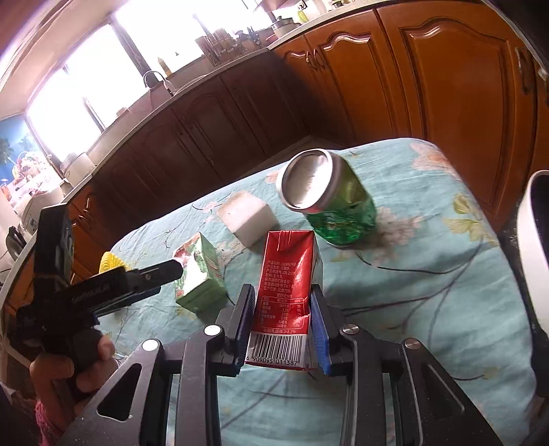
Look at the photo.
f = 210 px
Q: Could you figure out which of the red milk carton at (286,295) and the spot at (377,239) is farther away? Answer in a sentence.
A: For the red milk carton at (286,295) versus the spot at (377,239), the deeper object is the spot at (377,239).
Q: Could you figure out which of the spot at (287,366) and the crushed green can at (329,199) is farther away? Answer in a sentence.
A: For the spot at (287,366) versus the crushed green can at (329,199), the deeper object is the crushed green can at (329,199).
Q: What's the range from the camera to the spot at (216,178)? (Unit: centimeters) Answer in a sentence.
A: In this image, the depth of the spot at (216,178) is roughly 132.6 cm.
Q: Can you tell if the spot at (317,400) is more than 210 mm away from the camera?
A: No
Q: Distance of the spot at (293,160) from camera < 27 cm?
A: Yes
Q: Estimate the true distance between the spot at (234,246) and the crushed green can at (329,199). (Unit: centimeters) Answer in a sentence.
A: The crushed green can at (329,199) lies at a distance from the spot at (234,246) of about 14.9 cm.
